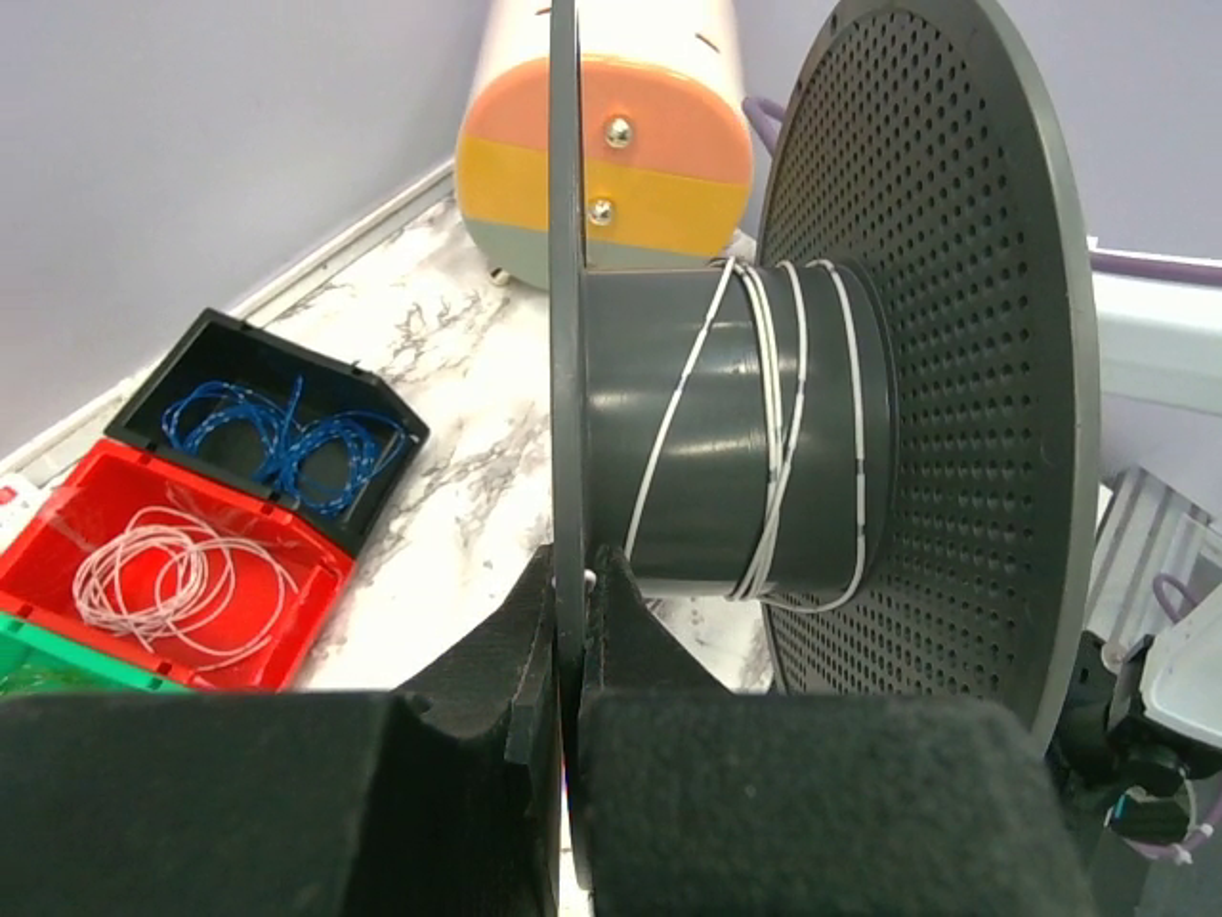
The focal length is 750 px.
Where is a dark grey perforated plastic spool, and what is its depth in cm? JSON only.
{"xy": [923, 172], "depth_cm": 14.2}
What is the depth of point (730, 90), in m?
0.534
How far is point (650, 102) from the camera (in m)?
0.520
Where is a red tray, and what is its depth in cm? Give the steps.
Position in the image: (117, 478)
Edges: (135, 664), (210, 482)
Span in the image = sqrt((210 - 135)^2 + (664 - 482)^2) = 197 px
True span ≈ 12.1 cm
Depth = focal length * true span / span in the image = 750 * 12.1 / 197 = 46.1 cm
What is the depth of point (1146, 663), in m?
0.499
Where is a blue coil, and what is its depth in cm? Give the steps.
Position in the image: (291, 440)
Edges: (191, 392), (376, 475)
Span in the image = sqrt((376 - 191)^2 + (475 - 392)^2) = 203 px
True span ≈ 14.9 cm
Depth = focal length * true span / span in the image = 750 * 14.9 / 203 = 55.0 cm
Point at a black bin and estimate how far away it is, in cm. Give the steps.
Position in the image: (231, 352)
Edges: (159, 365), (397, 482)
Span in the image = sqrt((397 - 159)^2 + (482 - 365)^2) = 265 px
True span ≈ 18.3 cm
Depth = focal length * true span / span in the image = 750 * 18.3 / 265 = 51.8 cm
